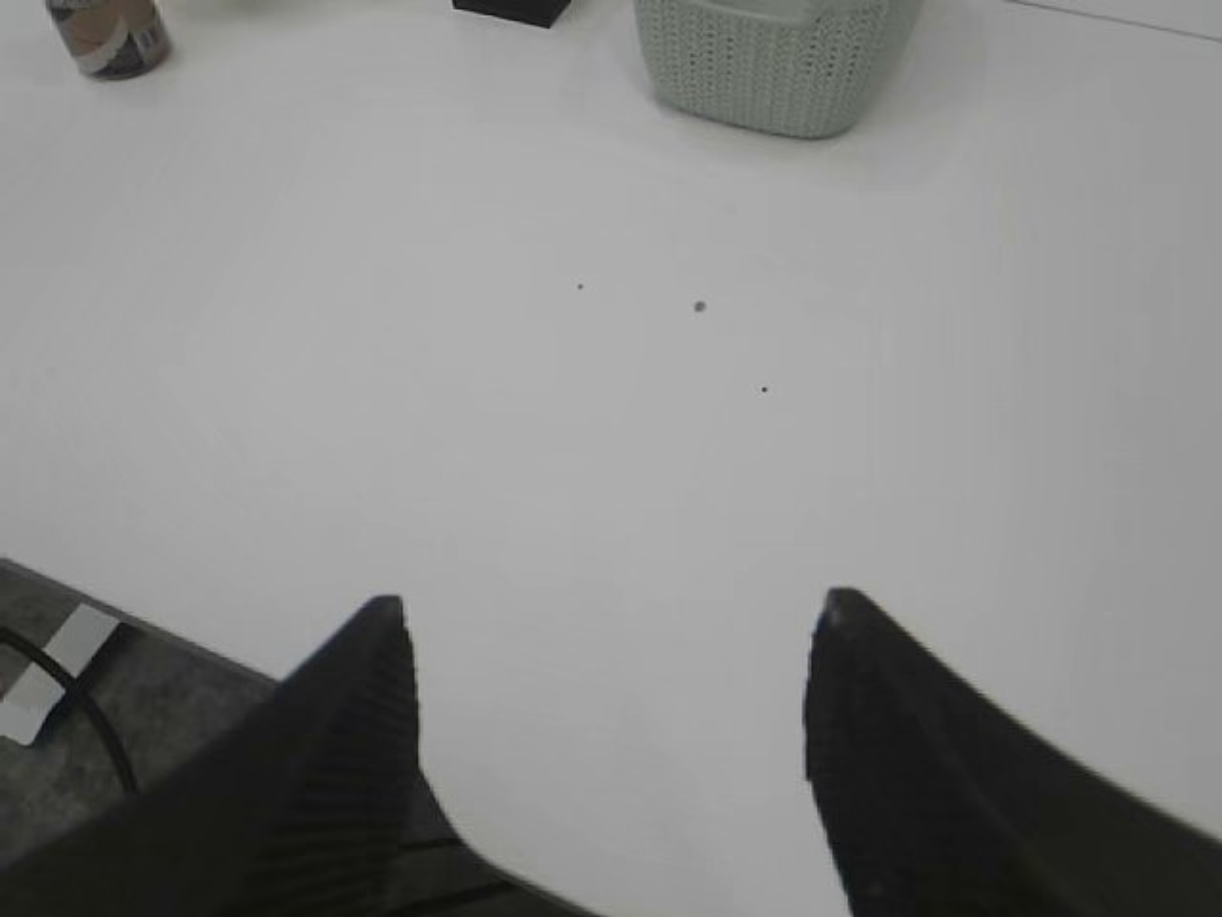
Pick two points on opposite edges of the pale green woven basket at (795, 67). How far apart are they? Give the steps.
Real size ≈ 13.2 cm
Edges: (648, 69), (890, 69)
Size in the image = 890 − 648 = 242 px
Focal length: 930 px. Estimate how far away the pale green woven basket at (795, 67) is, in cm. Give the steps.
Depth = focal length × real size / size in the image = 930 × 13.2 / 242 = 50.7 cm
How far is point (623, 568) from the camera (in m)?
0.37
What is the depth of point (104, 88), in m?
0.58
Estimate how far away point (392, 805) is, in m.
0.11
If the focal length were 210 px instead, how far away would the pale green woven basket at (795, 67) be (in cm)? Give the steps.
Depth = focal length × real size / size in the image = 210 × 13.2 / 242 = 11.5 cm
